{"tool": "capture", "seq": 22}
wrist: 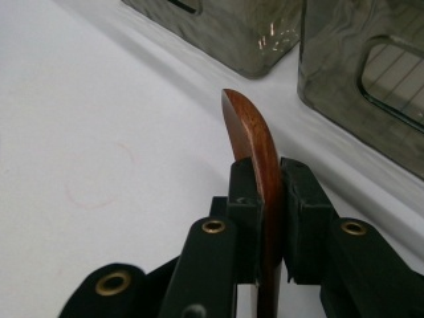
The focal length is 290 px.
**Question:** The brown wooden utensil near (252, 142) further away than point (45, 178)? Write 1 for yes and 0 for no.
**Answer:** 0

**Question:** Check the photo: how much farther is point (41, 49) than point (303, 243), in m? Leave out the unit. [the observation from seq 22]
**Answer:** 0.159

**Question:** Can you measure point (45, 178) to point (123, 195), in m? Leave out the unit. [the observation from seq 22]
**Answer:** 0.051

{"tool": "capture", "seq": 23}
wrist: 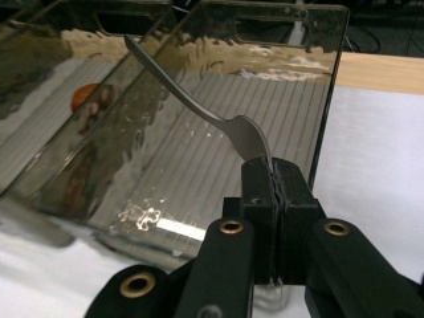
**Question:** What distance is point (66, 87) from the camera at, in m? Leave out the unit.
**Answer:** 0.378

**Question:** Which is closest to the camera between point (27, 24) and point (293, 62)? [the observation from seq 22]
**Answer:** point (293, 62)

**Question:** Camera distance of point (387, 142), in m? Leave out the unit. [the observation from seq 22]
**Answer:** 0.120

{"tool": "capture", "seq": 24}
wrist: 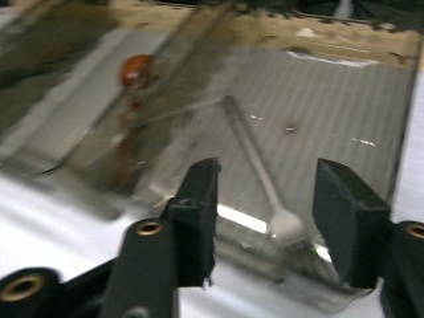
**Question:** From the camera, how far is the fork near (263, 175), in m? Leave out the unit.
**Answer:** 0.229

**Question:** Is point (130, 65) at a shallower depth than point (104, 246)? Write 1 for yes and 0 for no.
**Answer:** 0

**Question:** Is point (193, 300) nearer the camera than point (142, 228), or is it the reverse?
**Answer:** point (142, 228)

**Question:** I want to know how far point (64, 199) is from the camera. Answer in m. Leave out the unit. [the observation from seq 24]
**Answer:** 0.234

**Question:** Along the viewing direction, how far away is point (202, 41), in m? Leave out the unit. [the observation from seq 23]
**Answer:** 0.333

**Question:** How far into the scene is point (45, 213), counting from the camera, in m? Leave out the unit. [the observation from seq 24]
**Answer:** 0.255

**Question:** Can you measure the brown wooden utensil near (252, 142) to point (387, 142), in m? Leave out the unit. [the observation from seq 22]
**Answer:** 0.073

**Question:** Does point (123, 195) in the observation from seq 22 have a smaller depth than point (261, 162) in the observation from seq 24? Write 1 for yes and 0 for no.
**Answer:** 1

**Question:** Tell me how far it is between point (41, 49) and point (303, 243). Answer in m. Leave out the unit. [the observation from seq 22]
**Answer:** 0.241

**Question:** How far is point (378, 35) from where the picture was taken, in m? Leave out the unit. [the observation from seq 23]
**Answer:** 1.427

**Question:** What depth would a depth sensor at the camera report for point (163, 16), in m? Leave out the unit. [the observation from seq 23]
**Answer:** 0.301

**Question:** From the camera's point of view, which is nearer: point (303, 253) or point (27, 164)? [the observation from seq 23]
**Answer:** point (303, 253)

